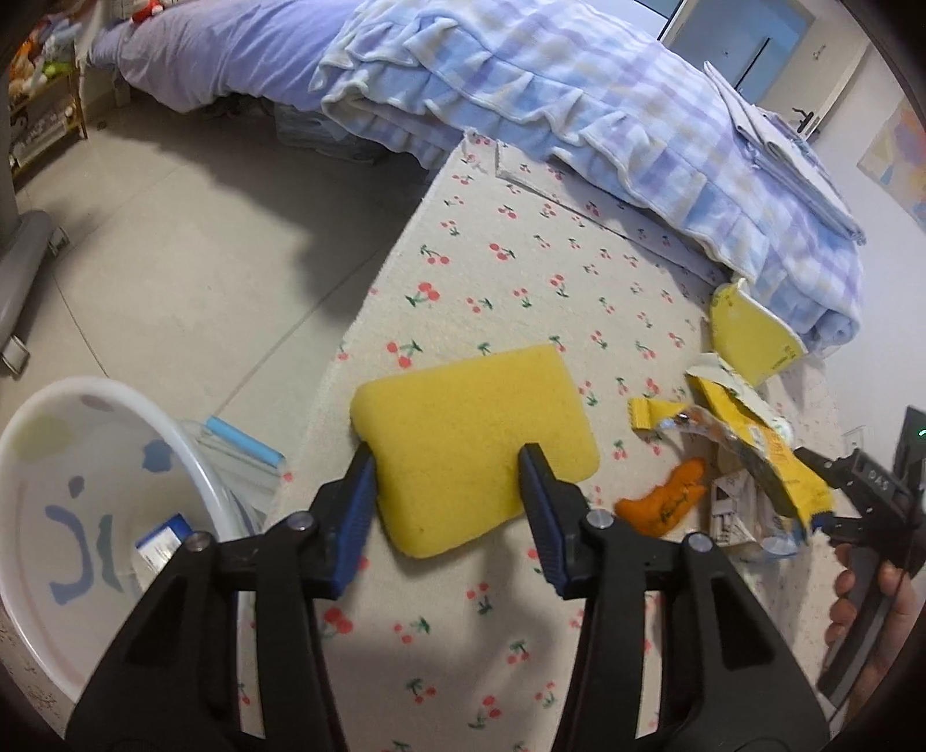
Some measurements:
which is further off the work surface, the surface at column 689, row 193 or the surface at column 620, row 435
surface at column 689, row 193
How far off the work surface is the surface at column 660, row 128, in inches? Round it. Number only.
4
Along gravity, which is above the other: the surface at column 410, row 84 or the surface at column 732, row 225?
surface at column 732, row 225
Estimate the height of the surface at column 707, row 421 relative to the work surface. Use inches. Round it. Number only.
1
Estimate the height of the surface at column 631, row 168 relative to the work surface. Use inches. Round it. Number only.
2
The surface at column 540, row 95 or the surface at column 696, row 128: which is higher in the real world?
surface at column 696, row 128
